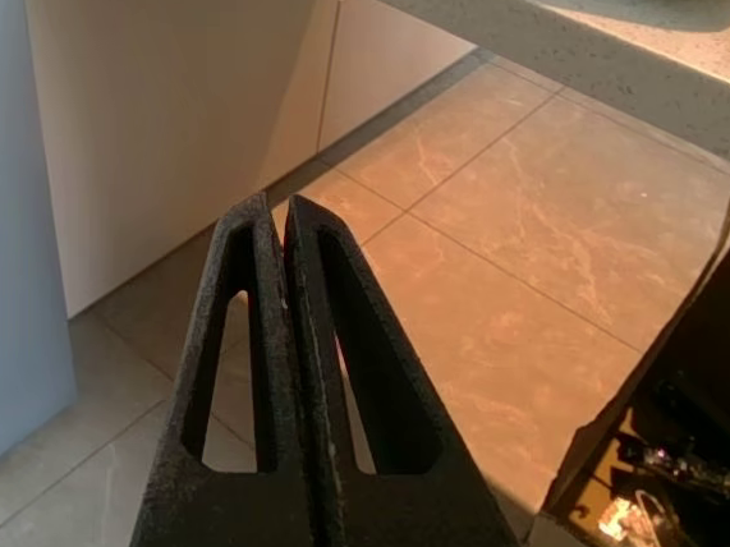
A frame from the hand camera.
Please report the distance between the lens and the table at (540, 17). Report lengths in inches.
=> Looks like 19.7 inches.
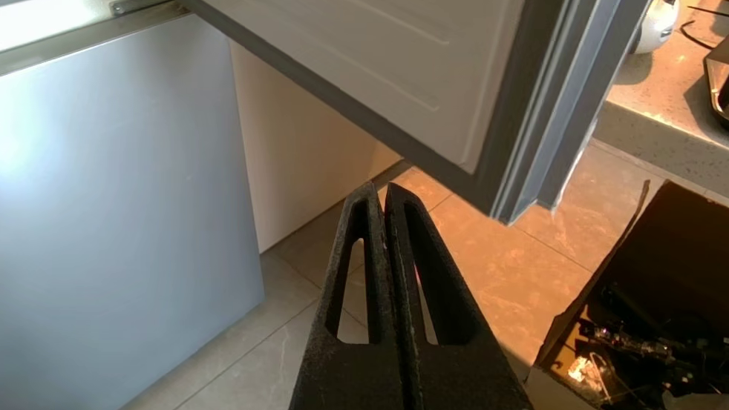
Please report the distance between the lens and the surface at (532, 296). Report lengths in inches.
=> Looks like 51.0 inches.
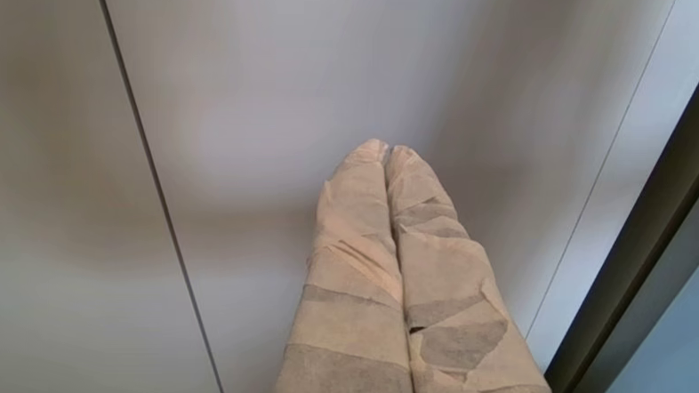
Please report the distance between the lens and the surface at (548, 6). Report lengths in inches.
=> Looks like 18.4 inches.
